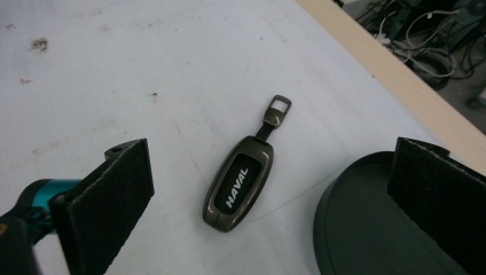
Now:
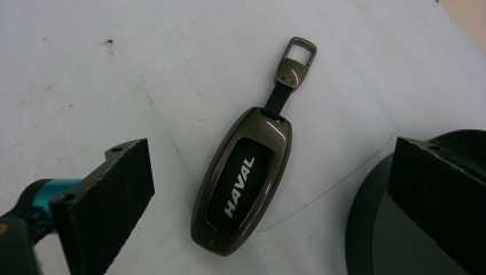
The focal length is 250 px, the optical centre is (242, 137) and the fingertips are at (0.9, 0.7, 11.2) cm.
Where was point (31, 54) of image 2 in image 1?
[103, 100]
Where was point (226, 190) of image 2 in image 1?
[227, 189]
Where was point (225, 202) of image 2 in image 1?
[226, 196]
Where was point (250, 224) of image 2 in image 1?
[243, 210]
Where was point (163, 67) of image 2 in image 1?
[188, 111]
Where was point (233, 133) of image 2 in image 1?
[233, 151]
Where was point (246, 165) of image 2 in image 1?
[242, 173]
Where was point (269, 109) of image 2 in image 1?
[259, 137]
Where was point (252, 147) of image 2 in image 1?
[247, 161]
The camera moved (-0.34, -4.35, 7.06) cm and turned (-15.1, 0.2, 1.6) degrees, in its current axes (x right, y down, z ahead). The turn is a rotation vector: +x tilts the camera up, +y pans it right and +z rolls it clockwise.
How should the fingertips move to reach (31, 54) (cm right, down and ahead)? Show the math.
Match in image 1: (103, 100)
Lens distortion: small
Without the rotation = (103, 100) rotated by (15.1, -0.2, -1.6) degrees = (89, 32)
Shift in x = 89 - 31 = 58 px
Pixels from centre = 89 - 242 = -153 px
Depth = (focal length * move right - pixels from centre * move ahead) / shift = (250 * (-0.34) - (-153) * 7.06) / 58 = (-85 - (-1080.18)) / 58 = 995.18 / 58 = 17.2 cm
Right of the camera ~ -14.7 cm
Down from the camera ~ -5.8 cm
Offset = (right, down, depth) - fingertips = (-14.7, -5.8, 17.2) - (0.9, 0.7, 11.2) = (-15.6, -6.5, 6.0) cm
Between the fingers? no
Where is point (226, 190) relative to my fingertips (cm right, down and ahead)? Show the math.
Match in image 1: (227, 189)
Lens distortion: small
Without the rotation = (227, 189) rotated by (15.1, -0.2, -1.6) degrees = (227, 123)
Shift in y = 123 - 190 = -67 px
Pixels from centre = 123 - 137 = -14 px
Depth = (focal length * move down - pixels from centre * move ahead) / shift = (250 * (-4.35) - (-14) * 7.06) / (-67) = (-1087.5 - (-98.84)) / (-67) = -988.66 / (-67) = 14.8 cm
Right of the camera = (x - centre x) * depth / focal length = (226 - 242) * 14.8 / 250 = -0.9 cm
Down from the camera = (y - centre y) * depth / focal length = (190 - 137) * 14.8 / 250 = 3.1 cm
Offset = (right, down, depth) - fingertips = (-0.9, 3.1, 14.8) - (0.9, 0.7, 11.2) = (-1.8, 2.4, 3.6) cm
Between the fingers? no
